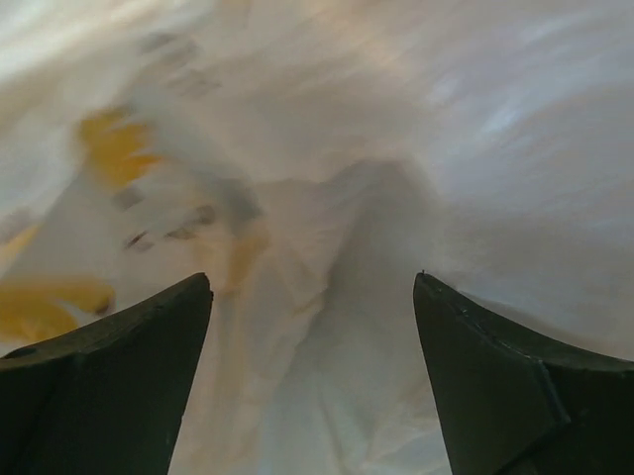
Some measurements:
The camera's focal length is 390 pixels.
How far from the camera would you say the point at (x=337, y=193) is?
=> 16.8 cm
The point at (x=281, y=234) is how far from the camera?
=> 17.2 cm
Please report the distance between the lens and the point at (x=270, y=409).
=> 18.1 cm
